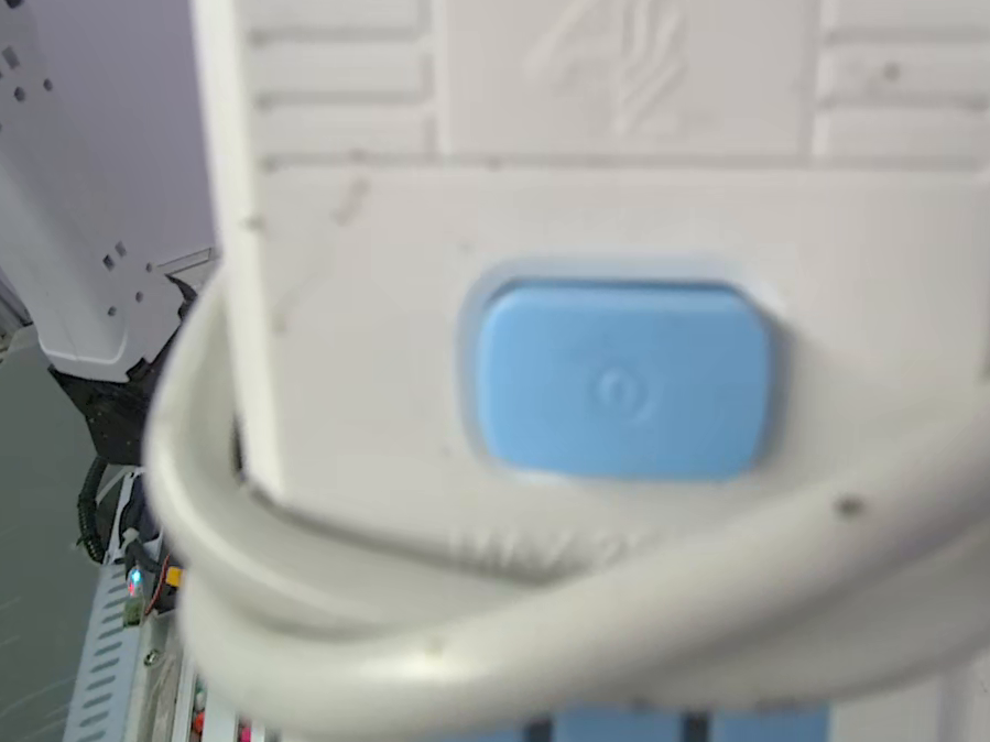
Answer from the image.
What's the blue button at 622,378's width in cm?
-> 1.3 centimetres
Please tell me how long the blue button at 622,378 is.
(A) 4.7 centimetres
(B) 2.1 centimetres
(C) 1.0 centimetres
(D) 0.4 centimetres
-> (B)
